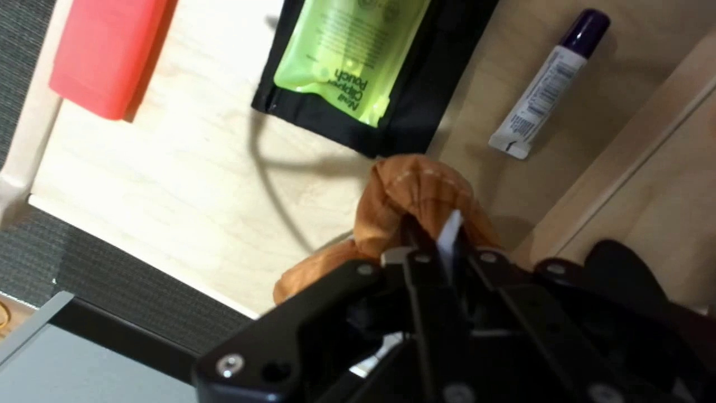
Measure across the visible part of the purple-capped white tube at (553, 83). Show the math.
True span ≈ 1.8 cm
Opposite edges: (537, 73), (565, 91)
Span in pixels = √((565 − 537)² + (91 − 73)²) = 33 px
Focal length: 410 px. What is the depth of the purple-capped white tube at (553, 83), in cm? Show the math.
Depth = focal length × true span ÷ span in pixels = 410 × 1.8 ÷ 33 = 22.4 cm
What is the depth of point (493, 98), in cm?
23.9
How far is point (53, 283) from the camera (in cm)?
110.9
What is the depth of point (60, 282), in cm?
110.8
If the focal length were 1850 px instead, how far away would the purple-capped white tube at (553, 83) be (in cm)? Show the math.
Depth = focal length × true span ÷ span in pixels = 1850 × 1.8 ÷ 33 = 100.9 cm
